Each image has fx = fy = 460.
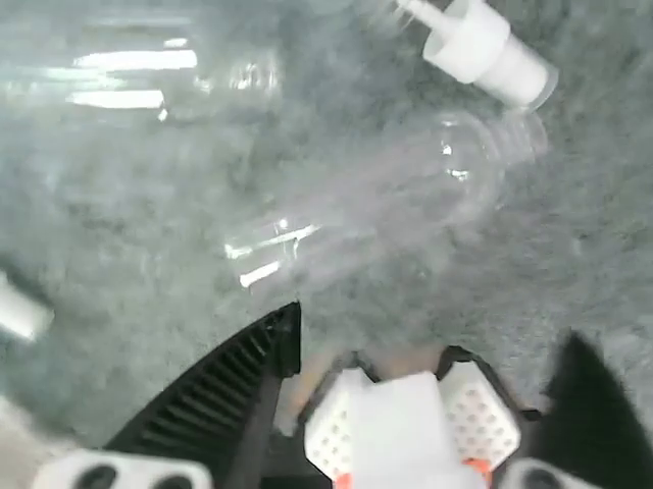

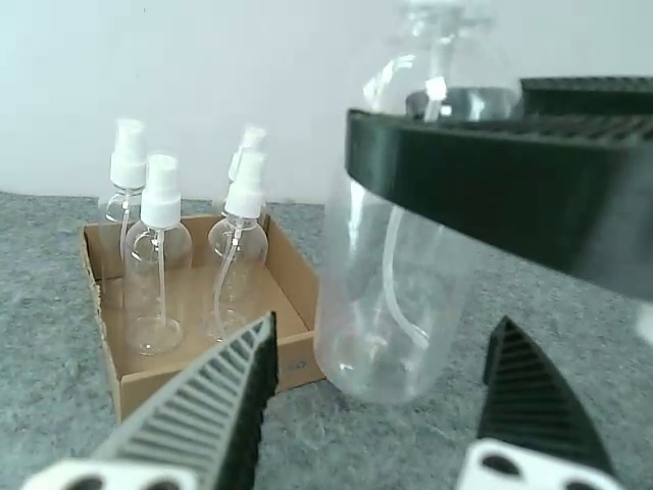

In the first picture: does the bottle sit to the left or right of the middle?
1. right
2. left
1
